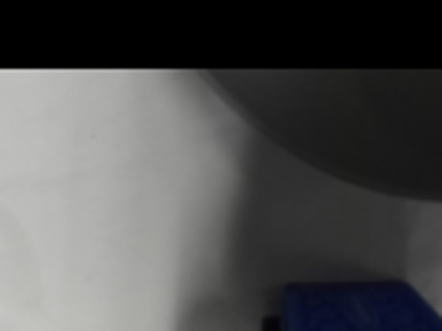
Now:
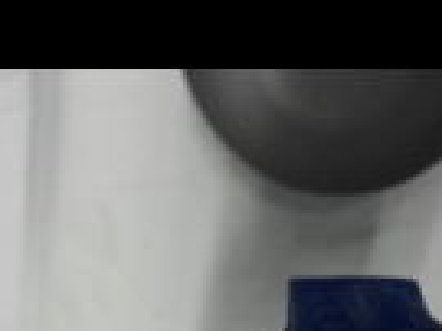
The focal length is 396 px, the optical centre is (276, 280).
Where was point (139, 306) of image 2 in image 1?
out of view
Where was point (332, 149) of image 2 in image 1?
[423, 100]
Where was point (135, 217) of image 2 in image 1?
[65, 234]
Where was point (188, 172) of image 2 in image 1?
[152, 150]
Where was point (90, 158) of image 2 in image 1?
out of view
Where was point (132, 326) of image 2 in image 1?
out of view
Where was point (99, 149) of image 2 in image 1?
out of view
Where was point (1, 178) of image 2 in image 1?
out of view
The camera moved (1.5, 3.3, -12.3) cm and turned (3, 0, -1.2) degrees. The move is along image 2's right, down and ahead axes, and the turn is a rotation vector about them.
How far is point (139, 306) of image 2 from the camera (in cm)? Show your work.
Same point in image 1: out of view, so can't triangulate
Depth by eye ≈ 30.9 cm
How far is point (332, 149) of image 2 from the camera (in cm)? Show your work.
Same point in image 1: (423, 100)
Lens distortion: small
Corrected for the turn = (423, 100) rotated by (-3, 0, 1.2) degrees = (423, 127)
Shift in x = 423 - 332 = 91 px
Pixels from centre = 423 - 276 = 147 px
Depth = (focal length · move right - pixels from centre · move ahead) / shift = (396 · 1.5 - 147 · (-12.3)) / 91 = (594 - (-1808.1)) / 91 = 2402.1 / 91 = 26.4 cm
